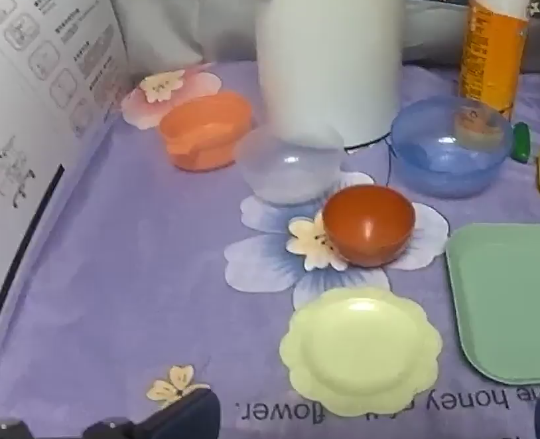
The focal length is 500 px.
From where the camera stands, is the spot at <91, 52> or the spot at <89, 394> closer? the spot at <89, 394>
Along the viewing direction, how far away is the spot at <174, 224>? about 41.6 centimeters
For the spot at <453, 232> and the spot at <472, 381>, which is farther from the camera? the spot at <453, 232>
Which is closer to the camera if you compare the spot at <391, 34> and the spot at <225, 378>? the spot at <225, 378>
Distance between the spot at <453, 232> and the spot at <391, 34> please about 19.2 centimeters
How distant is the spot at <89, 394> from the spot at <472, 381>? about 24.8 centimeters
The spot at <91, 52> from the spot at <174, 224>, distance? about 27.2 centimeters
